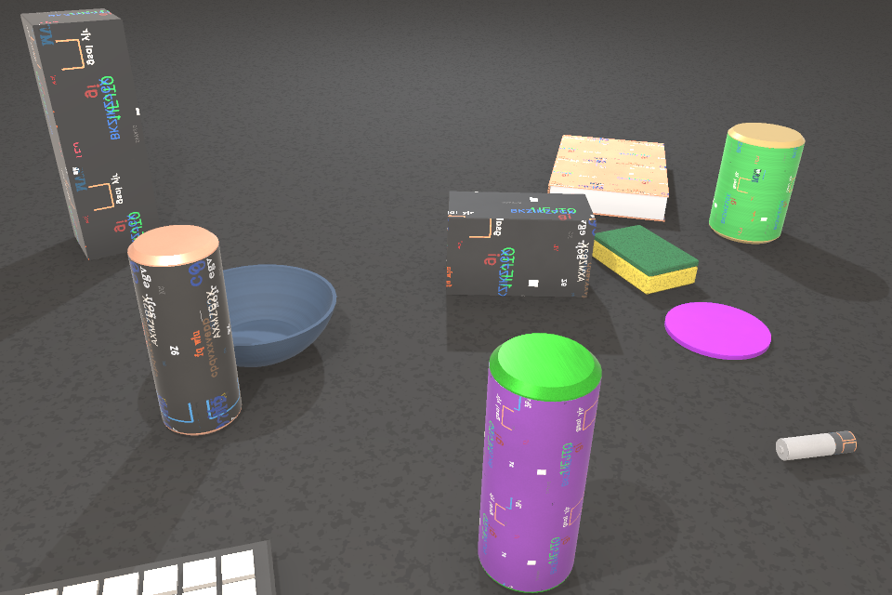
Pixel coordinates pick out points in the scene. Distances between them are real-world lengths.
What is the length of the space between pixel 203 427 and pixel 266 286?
0.547 feet

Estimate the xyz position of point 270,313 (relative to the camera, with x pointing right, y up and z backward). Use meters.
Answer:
(-0.147, -0.014, -0.627)

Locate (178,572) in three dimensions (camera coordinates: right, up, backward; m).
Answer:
(-0.138, -0.142, -0.387)

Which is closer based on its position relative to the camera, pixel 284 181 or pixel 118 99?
pixel 118 99

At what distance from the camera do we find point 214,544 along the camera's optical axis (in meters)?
0.421

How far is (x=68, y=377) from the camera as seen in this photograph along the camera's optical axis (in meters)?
0.555

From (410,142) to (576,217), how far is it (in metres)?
0.468

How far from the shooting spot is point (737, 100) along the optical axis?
4.254 ft

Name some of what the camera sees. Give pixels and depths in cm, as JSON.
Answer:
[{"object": "coaster", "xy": [717, 331], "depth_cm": 62.3}, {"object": "book", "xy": [613, 176], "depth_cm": 86.9}]

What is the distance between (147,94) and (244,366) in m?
0.876

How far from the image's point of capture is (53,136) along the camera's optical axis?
69.3cm

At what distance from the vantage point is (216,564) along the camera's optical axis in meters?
0.391

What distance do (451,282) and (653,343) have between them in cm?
18.2

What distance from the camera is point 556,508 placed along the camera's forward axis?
36.4 cm

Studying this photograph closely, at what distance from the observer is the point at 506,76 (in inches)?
55.81

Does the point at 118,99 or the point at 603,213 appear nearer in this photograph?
the point at 118,99

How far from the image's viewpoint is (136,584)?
37.6 centimetres

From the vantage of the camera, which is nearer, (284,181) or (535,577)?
(535,577)
